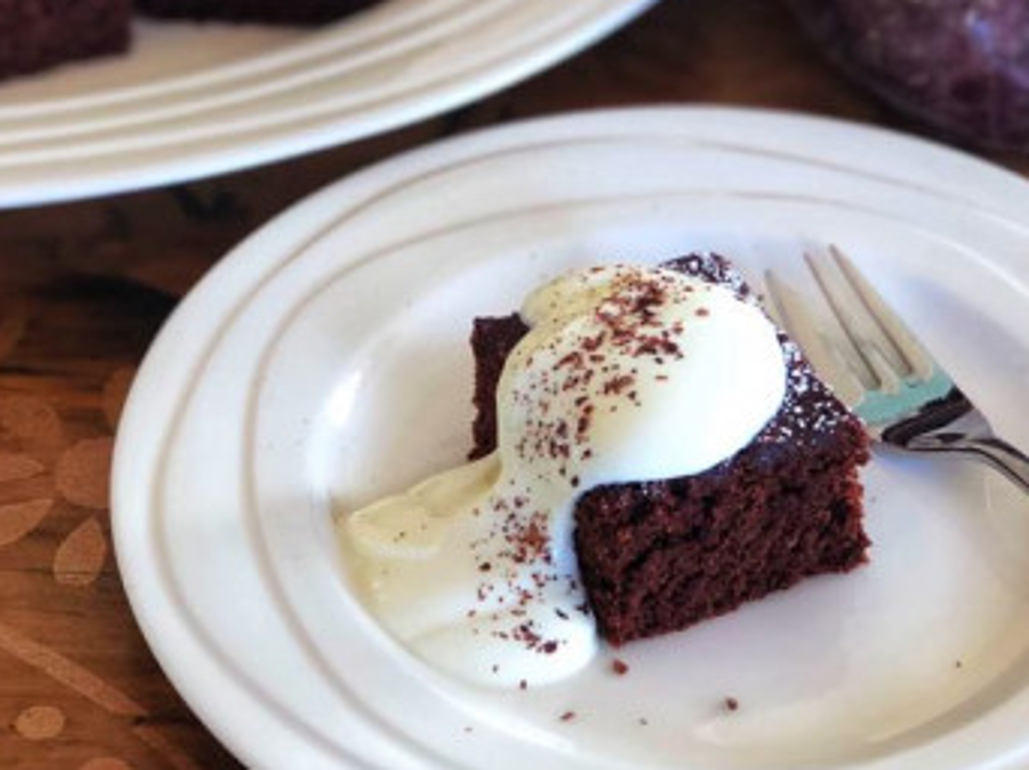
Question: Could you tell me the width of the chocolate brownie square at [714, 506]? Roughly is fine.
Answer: 6 cm.

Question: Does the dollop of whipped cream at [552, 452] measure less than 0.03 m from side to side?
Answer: No.

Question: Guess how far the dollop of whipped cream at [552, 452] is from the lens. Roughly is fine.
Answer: 47 cm.

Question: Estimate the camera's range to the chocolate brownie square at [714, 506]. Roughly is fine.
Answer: 47 cm.

